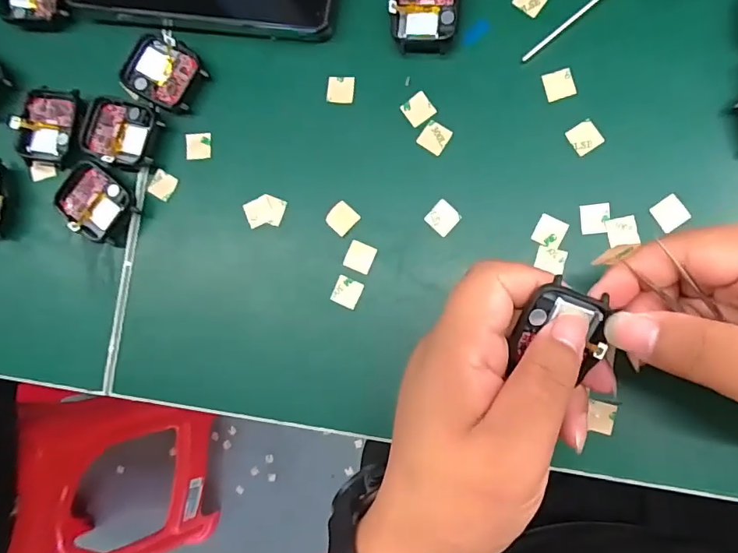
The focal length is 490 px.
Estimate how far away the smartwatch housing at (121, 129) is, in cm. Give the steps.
Endpoints: (84, 121), (155, 146)
True size ≈ 4.4 cm
Size in pixels = √((155 − 84)² + (146 − 121)²) = 75 px
Depth = focal length × true size ÷ size in pixels = 490 × 4.4 ÷ 75 = 28.7 cm
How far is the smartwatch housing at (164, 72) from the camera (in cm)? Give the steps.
Endpoints: (121, 68), (189, 110)
True size ≈ 4.7 cm
Size in pixels = √((189 − 121)² + (110 − 68)²) = 80 px
Depth = focal length × true size ÷ size in pixels = 490 × 4.7 ÷ 80 = 28.8 cm
